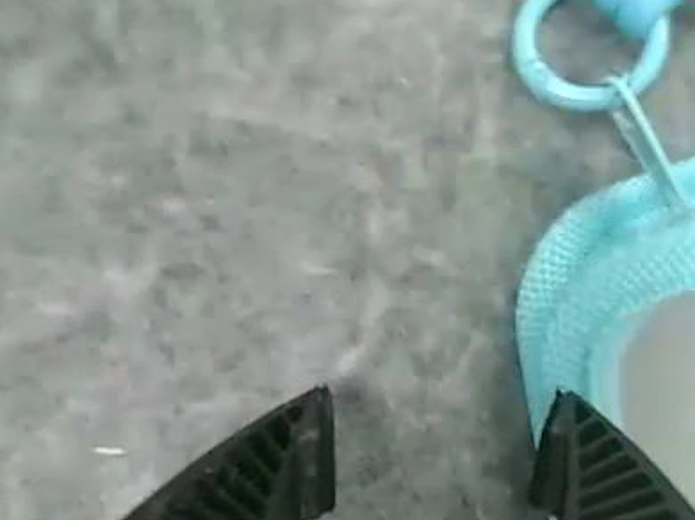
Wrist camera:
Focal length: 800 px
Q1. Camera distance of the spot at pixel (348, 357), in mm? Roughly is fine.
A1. 132 mm

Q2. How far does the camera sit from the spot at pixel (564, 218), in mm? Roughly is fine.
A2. 133 mm

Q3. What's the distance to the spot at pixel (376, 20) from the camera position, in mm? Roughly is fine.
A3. 125 mm

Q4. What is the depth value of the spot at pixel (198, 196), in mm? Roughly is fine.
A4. 123 mm

